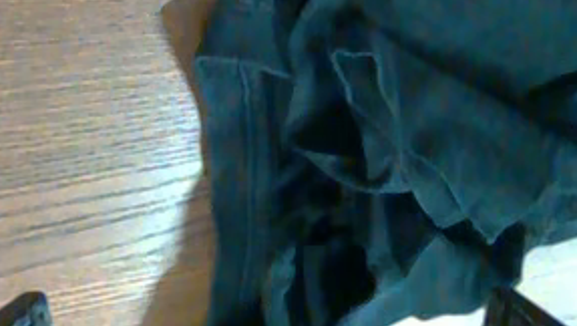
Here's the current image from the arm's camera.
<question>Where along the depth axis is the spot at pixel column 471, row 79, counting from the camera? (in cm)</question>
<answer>The spot at pixel column 471, row 79 sits about 26.0 centimeters away.</answer>
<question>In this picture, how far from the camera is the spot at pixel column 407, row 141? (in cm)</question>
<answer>About 24.2 centimeters.</answer>
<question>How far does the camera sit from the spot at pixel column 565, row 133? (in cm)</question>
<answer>It's roughly 27.9 centimeters from the lens.</answer>
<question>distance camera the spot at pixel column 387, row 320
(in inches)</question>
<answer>Around 11.7 inches.</answer>
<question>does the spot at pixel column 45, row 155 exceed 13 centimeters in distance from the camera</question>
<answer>Yes.</answer>
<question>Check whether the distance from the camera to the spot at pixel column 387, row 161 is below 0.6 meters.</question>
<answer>Yes.</answer>
